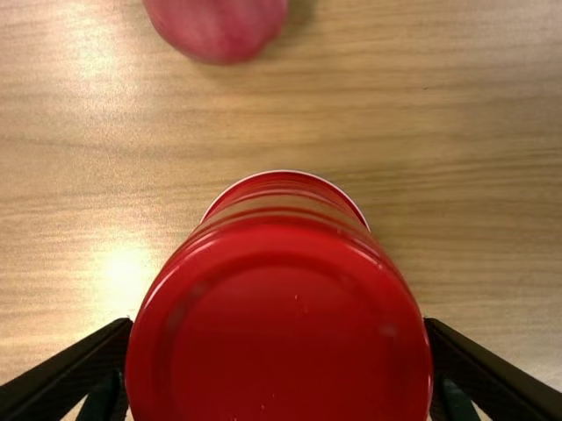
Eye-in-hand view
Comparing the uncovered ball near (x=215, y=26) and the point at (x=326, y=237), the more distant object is the uncovered ball near (x=215, y=26).
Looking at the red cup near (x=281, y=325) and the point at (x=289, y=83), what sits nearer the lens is the red cup near (x=281, y=325).
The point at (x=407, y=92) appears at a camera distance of 17.6 cm.
